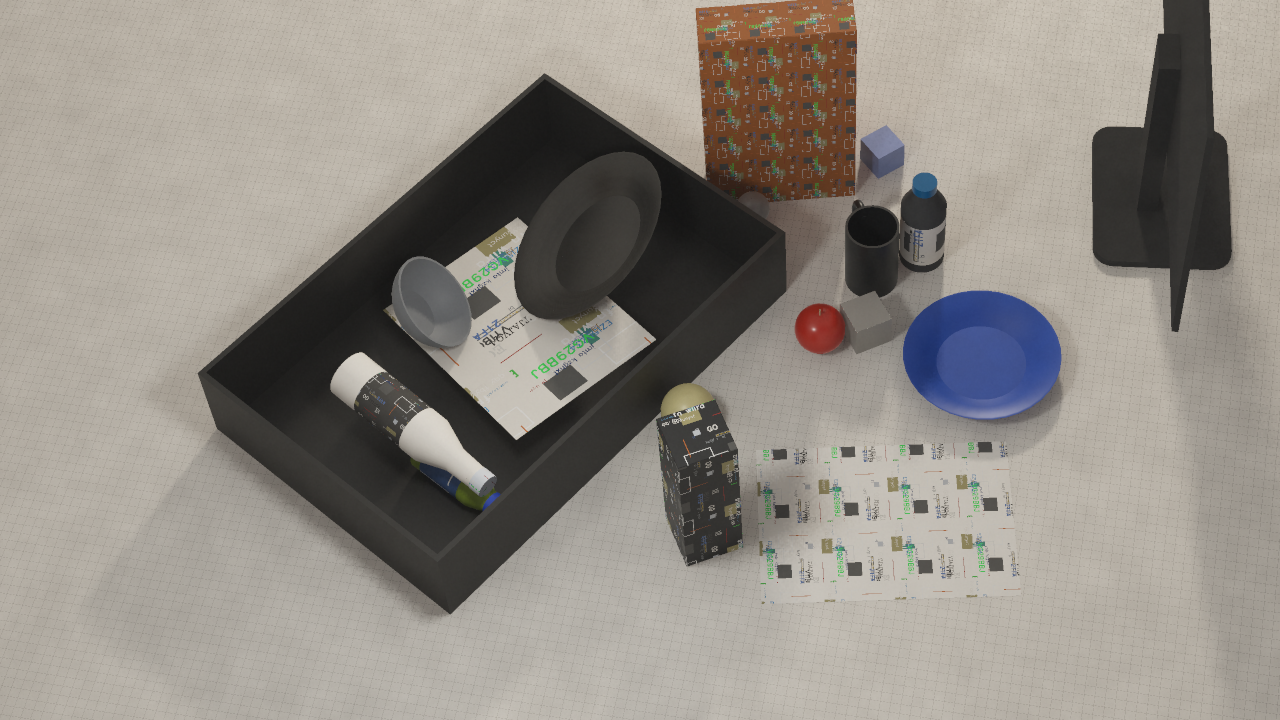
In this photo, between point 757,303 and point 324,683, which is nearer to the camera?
point 324,683

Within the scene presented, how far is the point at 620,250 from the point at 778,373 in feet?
0.802

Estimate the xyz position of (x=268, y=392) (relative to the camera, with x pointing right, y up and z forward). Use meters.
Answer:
(-0.456, -0.040, 3.225)

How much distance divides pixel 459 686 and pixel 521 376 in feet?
1.283

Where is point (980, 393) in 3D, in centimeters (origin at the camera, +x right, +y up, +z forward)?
(40.9, -4.0, 316.0)

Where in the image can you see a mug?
(871, 249)

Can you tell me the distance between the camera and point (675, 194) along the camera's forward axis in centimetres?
329.0

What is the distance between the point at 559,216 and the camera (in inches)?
128.92

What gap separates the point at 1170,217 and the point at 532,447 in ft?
2.655

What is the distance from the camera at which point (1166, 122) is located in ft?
10.337

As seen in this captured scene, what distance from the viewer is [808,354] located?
321.2cm

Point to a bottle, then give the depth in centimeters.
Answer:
(922, 225), 319.4 centimeters

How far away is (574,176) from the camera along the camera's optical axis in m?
3.275

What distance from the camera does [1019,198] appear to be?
3.329 m

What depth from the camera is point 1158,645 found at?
2.958 m

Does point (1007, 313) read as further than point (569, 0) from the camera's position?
No

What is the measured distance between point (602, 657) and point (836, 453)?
0.383 metres

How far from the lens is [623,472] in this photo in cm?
313.1
